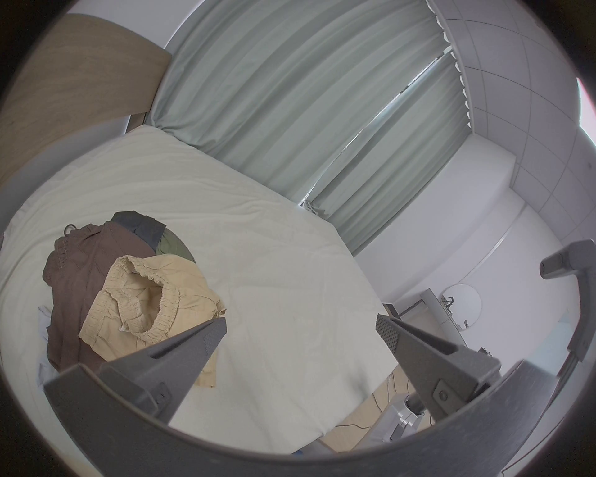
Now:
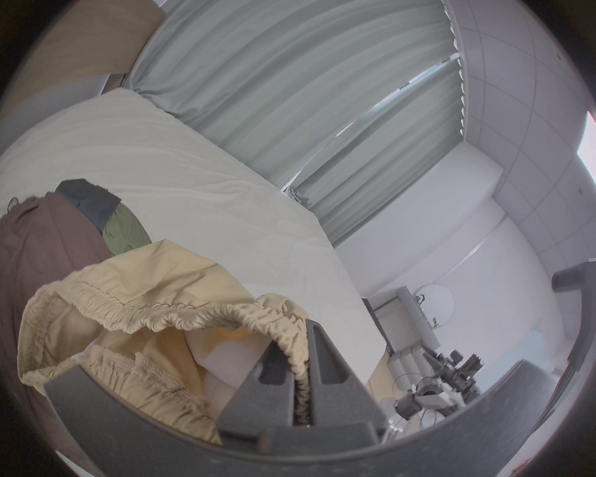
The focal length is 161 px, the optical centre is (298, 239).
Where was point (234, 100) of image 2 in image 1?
[246, 128]
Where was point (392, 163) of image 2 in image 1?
[403, 166]
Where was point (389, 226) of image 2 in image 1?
[408, 229]
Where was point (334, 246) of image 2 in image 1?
[354, 254]
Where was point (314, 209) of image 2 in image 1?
[332, 220]
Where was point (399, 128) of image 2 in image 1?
[404, 132]
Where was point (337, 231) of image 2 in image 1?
[357, 239]
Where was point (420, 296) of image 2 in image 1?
[448, 298]
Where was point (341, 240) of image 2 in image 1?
[362, 247]
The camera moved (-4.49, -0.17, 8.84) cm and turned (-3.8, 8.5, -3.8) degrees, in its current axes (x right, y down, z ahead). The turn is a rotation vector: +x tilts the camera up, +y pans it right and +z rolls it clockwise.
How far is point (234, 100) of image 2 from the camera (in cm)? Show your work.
In image 1: (246, 128)
Lens distortion: too large to triangulate
Depth by eye ≈ 76.4 cm
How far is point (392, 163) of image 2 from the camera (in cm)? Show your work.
In image 1: (403, 166)
Lens distortion: too large to triangulate
Depth by eye ≈ 154.8 cm
